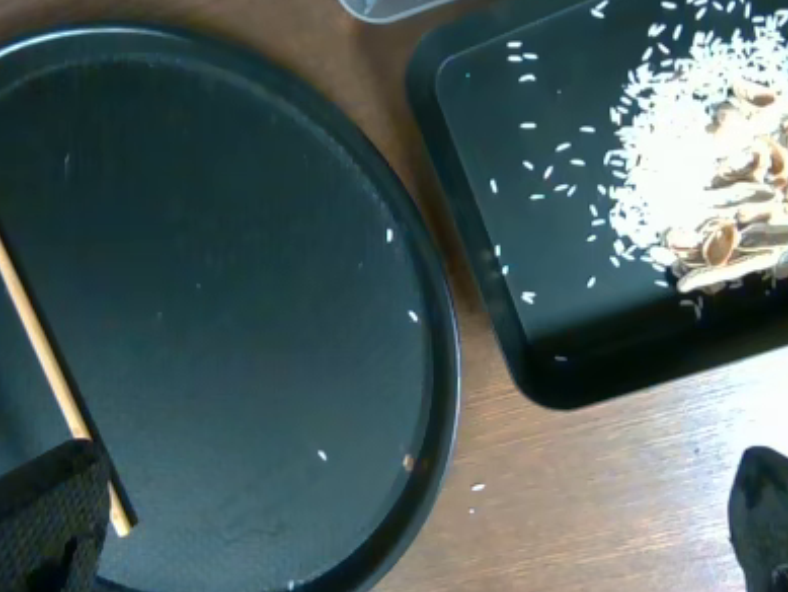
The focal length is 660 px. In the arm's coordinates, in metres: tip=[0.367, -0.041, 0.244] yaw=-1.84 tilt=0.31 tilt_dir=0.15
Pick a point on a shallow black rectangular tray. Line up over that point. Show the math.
Shallow black rectangular tray: pixel (584, 341)
Going straight down, the gripper lands at: (481, 238)
Error right in the picture ≈ 0.054 m
Error up in the picture ≈ -0.053 m
Picture right, in the arm's axes = (cos(yaw), sin(yaw)) = (cos(-1.84), sin(-1.84)) = (-0.266, -0.964)
Picture up, in the arm's axes = (-sin(yaw), cos(yaw)) = (0.964, -0.266)
Move = error right * picture right + error up * picture up = 0.054 * (-0.266, -0.964) + (-0.053) * (0.964, -0.266) = (-0.065, -0.038) m
New position = tip + move = (0.367, -0.041) + (-0.065, -0.038) = (0.302, -0.079) m
Distance to move = sqrt((-0.065)^2 + (-0.038)^2) = 0.075 m
Lined up to begin with (within 0.02 m)? 0.075 >= 0.02, so no
